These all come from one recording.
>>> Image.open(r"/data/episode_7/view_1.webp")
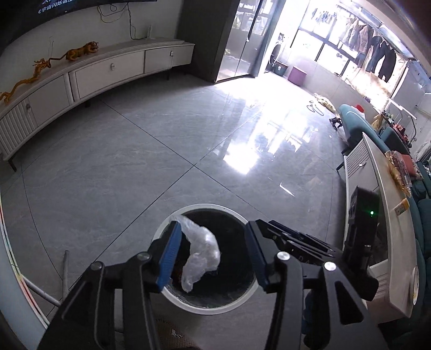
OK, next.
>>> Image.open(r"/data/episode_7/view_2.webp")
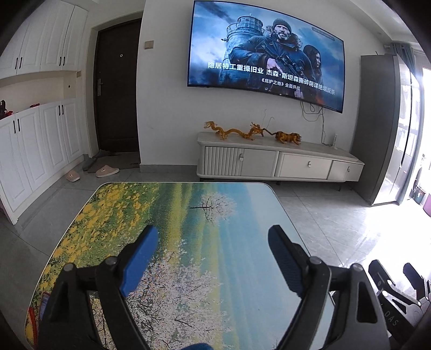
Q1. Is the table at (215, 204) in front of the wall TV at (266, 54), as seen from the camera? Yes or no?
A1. yes

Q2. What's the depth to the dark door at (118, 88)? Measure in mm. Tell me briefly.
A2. The depth is 1655 mm.

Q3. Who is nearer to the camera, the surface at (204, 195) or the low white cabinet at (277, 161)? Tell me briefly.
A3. The surface at (204, 195), I think.

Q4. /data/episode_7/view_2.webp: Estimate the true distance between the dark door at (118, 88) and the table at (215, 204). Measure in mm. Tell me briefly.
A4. About 2155 mm.

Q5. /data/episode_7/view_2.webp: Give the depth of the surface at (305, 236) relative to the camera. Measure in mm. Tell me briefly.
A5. Roughly 914 mm.

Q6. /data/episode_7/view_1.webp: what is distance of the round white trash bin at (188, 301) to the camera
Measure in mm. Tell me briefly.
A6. 271 mm or so.

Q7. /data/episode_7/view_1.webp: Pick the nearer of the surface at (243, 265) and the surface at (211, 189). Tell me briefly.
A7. The surface at (243, 265) is closest.

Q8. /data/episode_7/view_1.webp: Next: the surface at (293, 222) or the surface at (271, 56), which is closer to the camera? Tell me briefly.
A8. The closer one is the surface at (293, 222).

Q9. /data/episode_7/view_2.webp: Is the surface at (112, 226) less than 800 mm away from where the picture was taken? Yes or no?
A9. yes

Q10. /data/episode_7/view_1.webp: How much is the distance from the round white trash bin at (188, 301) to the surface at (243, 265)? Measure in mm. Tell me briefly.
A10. Estimated: 176 mm.

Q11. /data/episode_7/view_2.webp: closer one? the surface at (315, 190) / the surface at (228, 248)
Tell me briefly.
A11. The surface at (228, 248) is closer.

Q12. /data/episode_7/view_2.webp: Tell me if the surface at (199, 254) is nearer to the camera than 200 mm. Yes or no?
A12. no

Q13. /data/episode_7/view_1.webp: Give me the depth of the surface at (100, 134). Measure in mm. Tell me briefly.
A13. Estimated at 768 mm.

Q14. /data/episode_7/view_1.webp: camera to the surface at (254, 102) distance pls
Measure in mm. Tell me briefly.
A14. I'd say 1424 mm.

